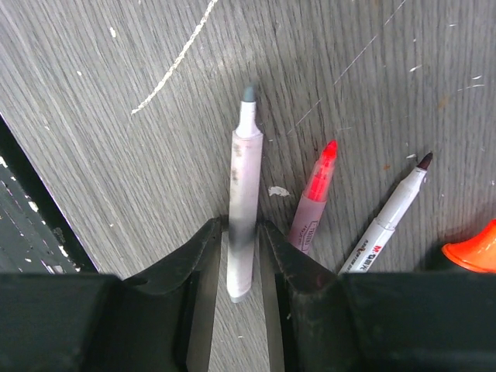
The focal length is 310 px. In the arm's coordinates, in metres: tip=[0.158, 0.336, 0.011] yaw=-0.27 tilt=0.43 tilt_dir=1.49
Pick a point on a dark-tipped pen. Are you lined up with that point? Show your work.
Dark-tipped pen: at (391, 213)
Going straight down, the gripper lands at: (239, 225)
Error right in the picture ≈ 0.066 m
Error up in the picture ≈ 0.015 m
Picture right, in the arm's axes = (cos(yaw), sin(yaw)) = (cos(-0.27), sin(-0.27)) = (0.964, -0.267)
Picture up, in the arm's axes = (-sin(yaw), cos(yaw)) = (0.267, 0.964)
Move = error right * picture right + error up * picture up = 0.066 * (0.964, -0.267) + 0.015 * (0.267, 0.964) = (0.068, -0.003) m
New position = tip + move = (0.158, 0.336) + (0.068, -0.003) = (0.226, 0.333) m
Length of the move = sqrt(0.068^2 + (-0.003)^2) = 0.068 m
Lined up (within 0.02 m)? 0.068 >= 0.02, so no
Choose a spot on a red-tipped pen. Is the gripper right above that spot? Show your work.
Red-tipped pen: at (314, 194)
Going straight down, the gripper lands at: (239, 225)
Error right in the picture ≈ 0.033 m
Error up in the picture ≈ 0.024 m
Picture right, in the arm's axes = (cos(yaw), sin(yaw)) = (cos(-0.27), sin(-0.27)) = (0.964, -0.267)
Picture up, in the arm's axes = (-sin(yaw), cos(yaw)) = (0.267, 0.964)
Move = error right * picture right + error up * picture up = 0.033 * (0.964, -0.267) + 0.024 * (0.267, 0.964) = (0.038, 0.014) m
New position = tip + move = (0.158, 0.336) + (0.038, 0.014) = (0.196, 0.350) m
Length of the move = sqrt(0.038^2 + 0.014^2) = 0.040 m
Lined up (within 0.02 m)? 0.040 >= 0.02, so no
